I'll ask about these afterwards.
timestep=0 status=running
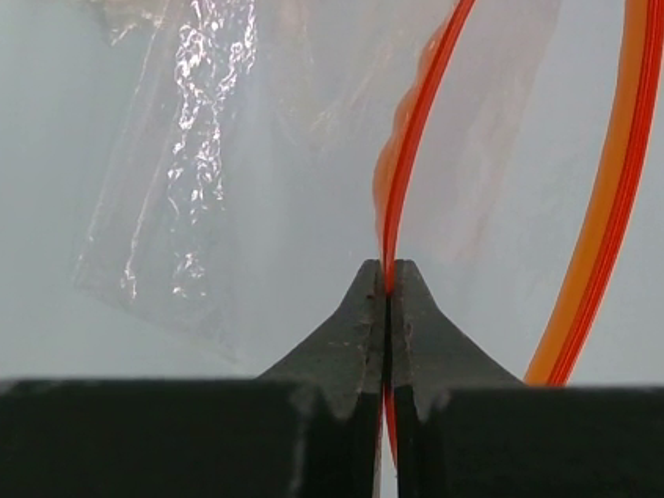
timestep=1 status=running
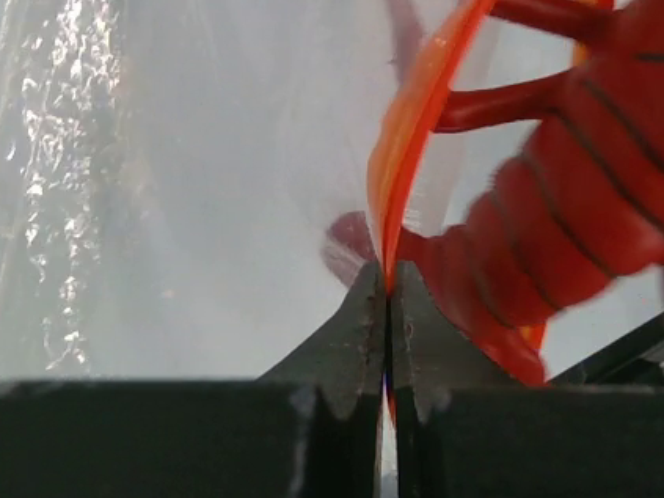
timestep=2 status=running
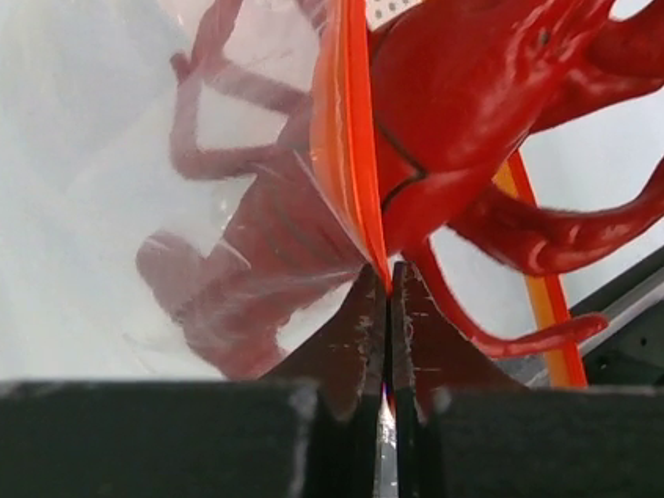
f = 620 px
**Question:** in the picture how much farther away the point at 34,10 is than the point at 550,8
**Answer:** around 21.0 centimetres

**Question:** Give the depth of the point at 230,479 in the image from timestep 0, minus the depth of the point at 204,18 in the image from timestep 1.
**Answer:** -26.4 centimetres

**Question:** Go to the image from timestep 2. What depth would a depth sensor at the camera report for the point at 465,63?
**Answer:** around 12.7 centimetres

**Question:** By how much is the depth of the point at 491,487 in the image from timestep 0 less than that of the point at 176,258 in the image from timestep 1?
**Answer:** 27.3 centimetres

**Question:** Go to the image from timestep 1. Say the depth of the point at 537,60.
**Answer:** around 34.4 centimetres

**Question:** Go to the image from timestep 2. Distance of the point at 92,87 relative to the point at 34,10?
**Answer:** around 4.8 centimetres

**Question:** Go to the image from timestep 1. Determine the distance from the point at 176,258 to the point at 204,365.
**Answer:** around 5.4 centimetres

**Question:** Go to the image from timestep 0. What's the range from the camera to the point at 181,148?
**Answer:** around 33.8 centimetres

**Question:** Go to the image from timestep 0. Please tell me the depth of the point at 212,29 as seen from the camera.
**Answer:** around 34.3 centimetres

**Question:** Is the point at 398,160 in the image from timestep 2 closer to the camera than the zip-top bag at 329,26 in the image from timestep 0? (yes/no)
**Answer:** yes

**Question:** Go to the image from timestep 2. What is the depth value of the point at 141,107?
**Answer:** around 35.3 centimetres

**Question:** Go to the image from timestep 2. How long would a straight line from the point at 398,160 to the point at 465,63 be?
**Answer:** around 2.6 centimetres

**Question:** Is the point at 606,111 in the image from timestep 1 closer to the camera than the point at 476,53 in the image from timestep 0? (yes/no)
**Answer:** yes

